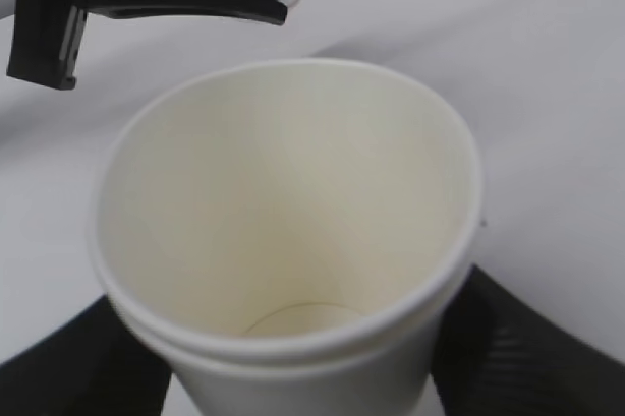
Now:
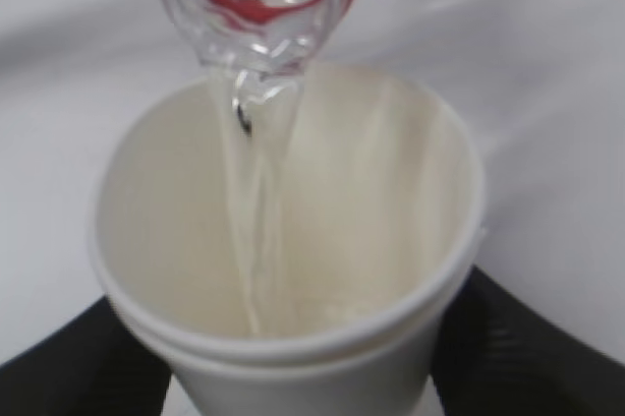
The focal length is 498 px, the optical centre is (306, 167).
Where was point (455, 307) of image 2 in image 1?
on the gripper
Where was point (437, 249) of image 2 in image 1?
moved
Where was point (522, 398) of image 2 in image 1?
on the gripper
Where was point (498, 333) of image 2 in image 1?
on the gripper
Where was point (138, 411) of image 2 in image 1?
on the gripper
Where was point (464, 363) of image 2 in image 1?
on the gripper
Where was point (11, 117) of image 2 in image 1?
out of view
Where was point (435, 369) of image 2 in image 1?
on the gripper
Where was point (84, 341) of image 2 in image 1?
on the gripper
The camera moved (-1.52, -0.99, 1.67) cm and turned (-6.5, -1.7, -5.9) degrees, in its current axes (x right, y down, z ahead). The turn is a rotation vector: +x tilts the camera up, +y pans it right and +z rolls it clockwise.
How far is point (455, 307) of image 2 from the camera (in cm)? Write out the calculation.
Match in image 1: it moves with the camera, so can't triangulate
Estimated depth ≈ 9.6 cm
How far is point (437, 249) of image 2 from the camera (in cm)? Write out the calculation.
Match in image 1: it moved, so can't triangulate
Estimated depth ≈ 10.8 cm
